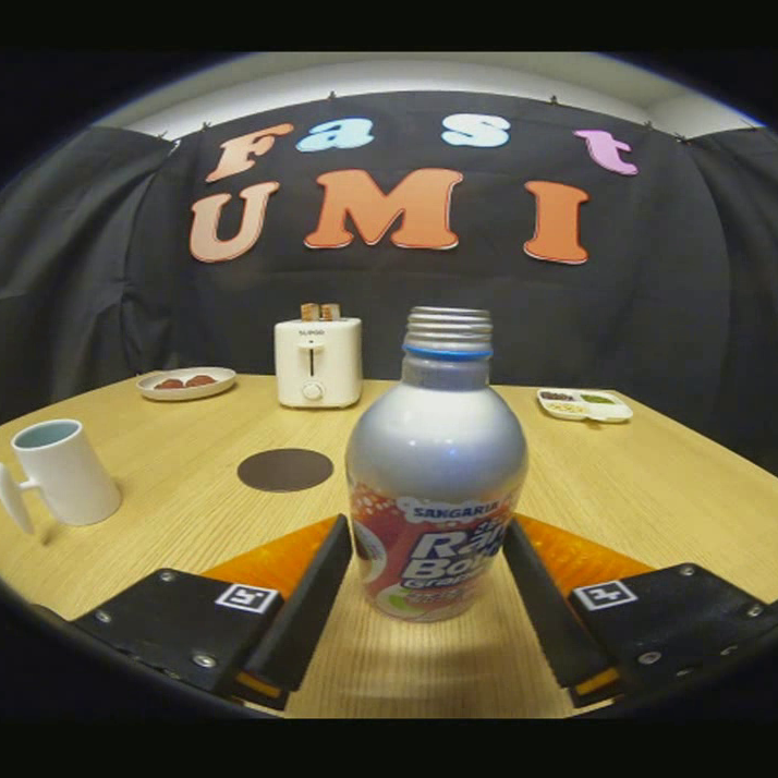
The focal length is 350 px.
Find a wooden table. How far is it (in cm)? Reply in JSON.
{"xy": [690, 506], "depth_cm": 27.1}
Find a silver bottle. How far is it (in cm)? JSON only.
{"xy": [436, 473], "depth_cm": 10.4}
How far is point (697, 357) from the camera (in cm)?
77.5
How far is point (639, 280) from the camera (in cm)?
75.7
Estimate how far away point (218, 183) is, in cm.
77.5
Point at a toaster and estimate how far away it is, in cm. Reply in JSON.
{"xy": [317, 362], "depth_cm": 59.4}
